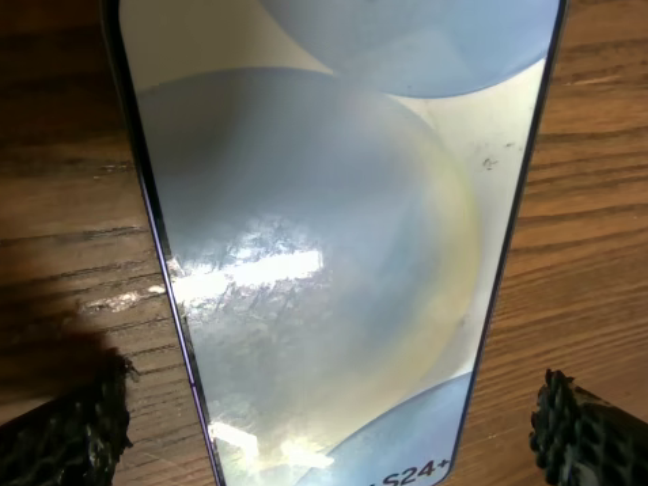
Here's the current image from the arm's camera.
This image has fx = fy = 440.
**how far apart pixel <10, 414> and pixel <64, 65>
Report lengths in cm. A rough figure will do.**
Best guess: 7 centimeters.

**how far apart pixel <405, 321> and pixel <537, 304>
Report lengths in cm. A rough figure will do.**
Best guess: 5 centimeters.

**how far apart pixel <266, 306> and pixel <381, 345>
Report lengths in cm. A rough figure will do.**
Best guess: 3 centimeters.

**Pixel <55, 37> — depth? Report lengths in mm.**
Estimated at 63 millimeters.

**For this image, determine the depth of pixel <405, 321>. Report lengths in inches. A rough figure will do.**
4 inches.

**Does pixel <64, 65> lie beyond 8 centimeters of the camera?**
No

